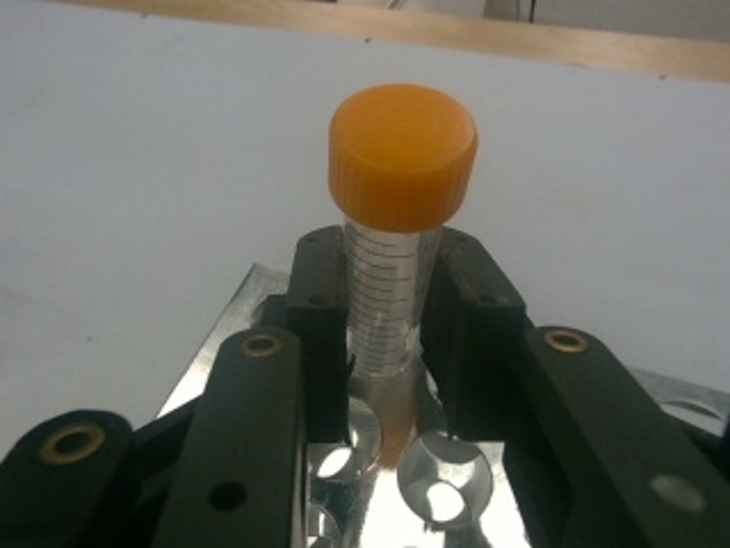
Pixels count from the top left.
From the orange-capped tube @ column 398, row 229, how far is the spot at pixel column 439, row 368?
3 cm
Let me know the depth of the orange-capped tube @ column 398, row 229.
6 cm
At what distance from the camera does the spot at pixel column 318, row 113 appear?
31 cm
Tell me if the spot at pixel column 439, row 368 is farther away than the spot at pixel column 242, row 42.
nope
